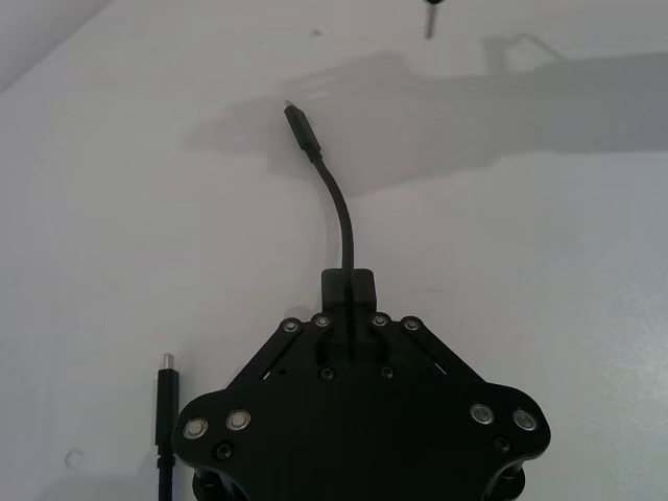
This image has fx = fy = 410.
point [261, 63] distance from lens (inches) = 12.5
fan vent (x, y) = Not in this picture
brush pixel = Not in view
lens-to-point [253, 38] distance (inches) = 13.3
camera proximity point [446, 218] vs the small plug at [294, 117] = point [446, 218]
